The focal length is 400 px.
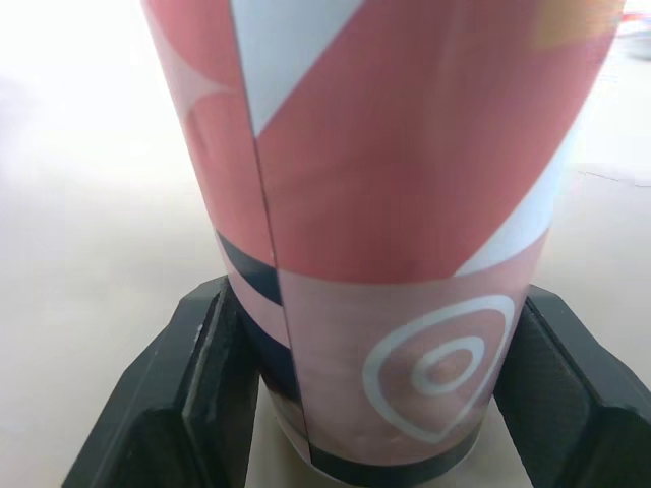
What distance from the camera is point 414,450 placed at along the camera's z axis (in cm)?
6.9

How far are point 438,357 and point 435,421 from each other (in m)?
0.015

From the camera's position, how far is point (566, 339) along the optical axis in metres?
0.064

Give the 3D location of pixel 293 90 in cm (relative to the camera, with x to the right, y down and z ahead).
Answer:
(-0.4, -1.7, 4.3)

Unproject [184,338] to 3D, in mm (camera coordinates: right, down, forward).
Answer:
(-23, 15, 63)

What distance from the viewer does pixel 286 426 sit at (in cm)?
7.6

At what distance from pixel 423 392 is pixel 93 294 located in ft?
0.329

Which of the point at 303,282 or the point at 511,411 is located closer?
the point at 303,282

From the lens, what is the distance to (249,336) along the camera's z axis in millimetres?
70

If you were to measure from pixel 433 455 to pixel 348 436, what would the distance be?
1.8cm

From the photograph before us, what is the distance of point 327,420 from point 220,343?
0.071ft

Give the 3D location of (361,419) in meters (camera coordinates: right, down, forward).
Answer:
(0.005, 0.028, 0.064)

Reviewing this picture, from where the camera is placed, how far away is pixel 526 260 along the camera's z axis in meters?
0.056

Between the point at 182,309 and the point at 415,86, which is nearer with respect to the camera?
the point at 415,86

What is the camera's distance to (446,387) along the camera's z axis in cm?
6.2

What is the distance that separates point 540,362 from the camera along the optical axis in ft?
0.217

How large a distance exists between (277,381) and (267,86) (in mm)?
47

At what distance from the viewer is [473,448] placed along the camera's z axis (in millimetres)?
81

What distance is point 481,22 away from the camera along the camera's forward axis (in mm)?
39
